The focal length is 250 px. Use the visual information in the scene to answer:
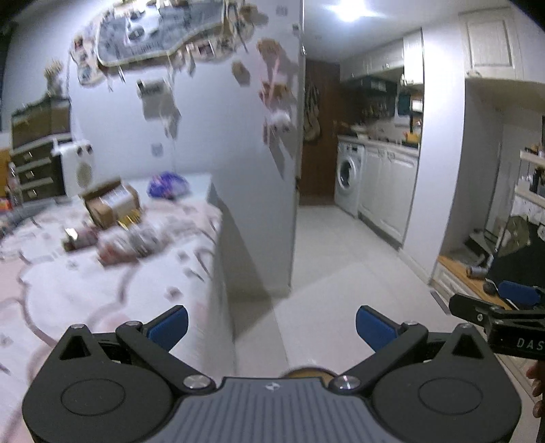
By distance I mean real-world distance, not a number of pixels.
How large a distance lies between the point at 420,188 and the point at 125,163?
1.93m

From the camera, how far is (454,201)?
1.32m

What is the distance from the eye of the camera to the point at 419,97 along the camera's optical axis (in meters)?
1.66

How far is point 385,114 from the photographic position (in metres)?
2.53

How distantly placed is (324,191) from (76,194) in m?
3.10

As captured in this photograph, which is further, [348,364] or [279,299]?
[279,299]

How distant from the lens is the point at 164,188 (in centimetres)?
72.1

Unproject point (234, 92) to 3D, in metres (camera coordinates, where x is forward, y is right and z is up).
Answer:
(0.978, -0.167, 0.698)

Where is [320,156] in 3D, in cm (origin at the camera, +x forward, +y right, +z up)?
(319.8, 64.3, 122.6)

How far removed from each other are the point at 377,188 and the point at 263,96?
5.492 ft

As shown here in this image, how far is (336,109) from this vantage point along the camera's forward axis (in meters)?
2.96

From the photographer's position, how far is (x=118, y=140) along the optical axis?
970 mm

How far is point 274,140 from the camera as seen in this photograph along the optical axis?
111.0cm

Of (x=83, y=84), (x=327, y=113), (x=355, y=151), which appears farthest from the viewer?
(x=327, y=113)

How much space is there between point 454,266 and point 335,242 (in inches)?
42.75

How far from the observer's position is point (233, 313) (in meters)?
1.37

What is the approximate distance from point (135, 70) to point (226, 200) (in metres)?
0.81

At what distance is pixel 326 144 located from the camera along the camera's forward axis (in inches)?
123.69

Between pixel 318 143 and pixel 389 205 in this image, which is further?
pixel 318 143

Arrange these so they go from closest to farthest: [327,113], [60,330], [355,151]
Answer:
1. [60,330]
2. [355,151]
3. [327,113]

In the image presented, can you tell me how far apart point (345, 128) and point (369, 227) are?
142.8 cm

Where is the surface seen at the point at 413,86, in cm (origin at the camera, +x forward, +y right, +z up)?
(155.1, 117.1, 134.5)
